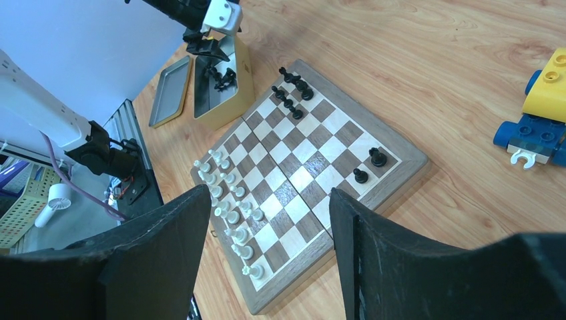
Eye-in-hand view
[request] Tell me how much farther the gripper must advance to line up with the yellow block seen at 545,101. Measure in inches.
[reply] 4.0 inches or so.
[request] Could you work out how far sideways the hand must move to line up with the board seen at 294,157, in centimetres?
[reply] Something like 2.5 centimetres right.
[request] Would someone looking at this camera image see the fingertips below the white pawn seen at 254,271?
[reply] No.
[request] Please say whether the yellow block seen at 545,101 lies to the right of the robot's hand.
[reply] yes
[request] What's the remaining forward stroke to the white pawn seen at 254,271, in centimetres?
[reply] I'd say 4.1 centimetres.
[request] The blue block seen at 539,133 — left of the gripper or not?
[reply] no
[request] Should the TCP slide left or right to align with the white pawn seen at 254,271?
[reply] Confirmed: left.
